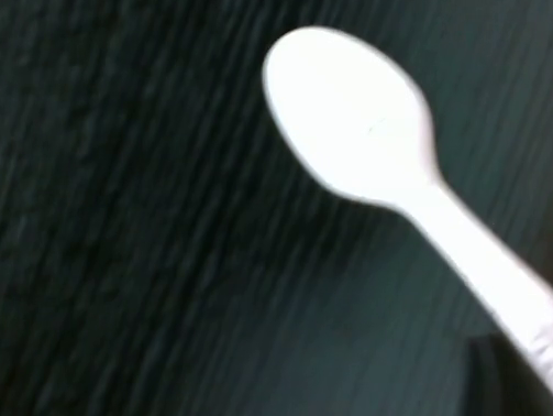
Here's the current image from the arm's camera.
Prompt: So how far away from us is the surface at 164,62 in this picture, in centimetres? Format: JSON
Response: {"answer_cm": 17.6}

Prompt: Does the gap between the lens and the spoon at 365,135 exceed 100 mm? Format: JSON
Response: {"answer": true}

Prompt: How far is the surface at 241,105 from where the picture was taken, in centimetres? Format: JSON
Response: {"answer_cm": 18.1}

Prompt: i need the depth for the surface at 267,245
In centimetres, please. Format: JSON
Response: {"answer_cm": 19.0}

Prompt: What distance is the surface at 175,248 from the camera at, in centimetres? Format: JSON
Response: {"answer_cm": 18.5}

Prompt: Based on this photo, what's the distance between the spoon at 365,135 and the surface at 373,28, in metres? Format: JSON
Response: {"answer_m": 0.030}

